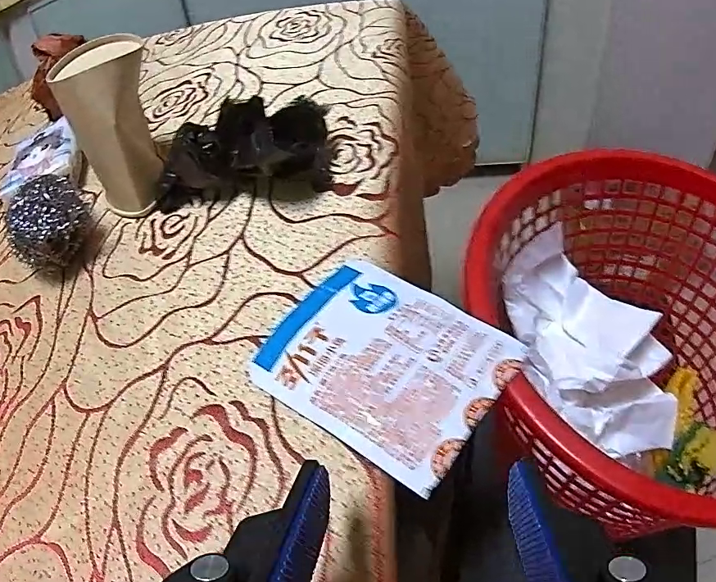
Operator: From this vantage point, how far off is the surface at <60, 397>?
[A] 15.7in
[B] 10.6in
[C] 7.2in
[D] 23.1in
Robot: C
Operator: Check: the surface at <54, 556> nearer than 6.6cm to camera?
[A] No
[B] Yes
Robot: A
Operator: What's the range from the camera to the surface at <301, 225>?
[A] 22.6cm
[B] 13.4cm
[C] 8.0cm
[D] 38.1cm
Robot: A
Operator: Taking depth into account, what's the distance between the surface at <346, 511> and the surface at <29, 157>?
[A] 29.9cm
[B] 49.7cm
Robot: A
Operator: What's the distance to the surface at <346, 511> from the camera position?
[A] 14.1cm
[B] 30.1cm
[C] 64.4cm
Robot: A
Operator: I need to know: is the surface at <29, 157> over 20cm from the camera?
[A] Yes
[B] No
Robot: A
